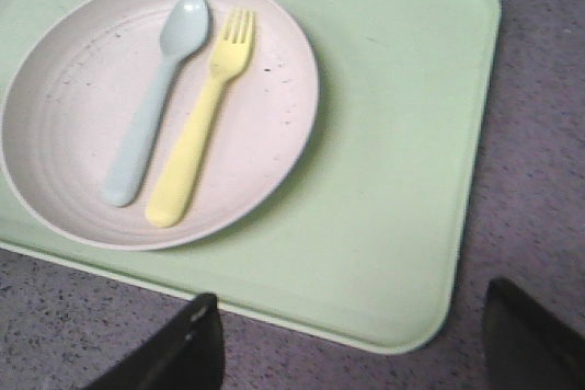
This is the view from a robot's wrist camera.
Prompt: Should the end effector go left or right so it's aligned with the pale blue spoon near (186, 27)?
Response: Left

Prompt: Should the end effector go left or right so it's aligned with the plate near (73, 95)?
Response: Left

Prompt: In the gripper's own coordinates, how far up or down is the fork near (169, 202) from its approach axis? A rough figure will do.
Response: Down by 6cm

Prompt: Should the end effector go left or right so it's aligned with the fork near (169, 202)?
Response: Left

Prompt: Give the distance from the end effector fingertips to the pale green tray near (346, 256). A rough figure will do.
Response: 20cm

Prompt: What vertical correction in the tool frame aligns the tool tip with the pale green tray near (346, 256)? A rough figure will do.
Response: Down by 8cm

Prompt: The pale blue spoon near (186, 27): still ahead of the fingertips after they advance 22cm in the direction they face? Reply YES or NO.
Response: YES

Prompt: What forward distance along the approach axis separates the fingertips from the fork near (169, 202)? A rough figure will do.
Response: 20cm

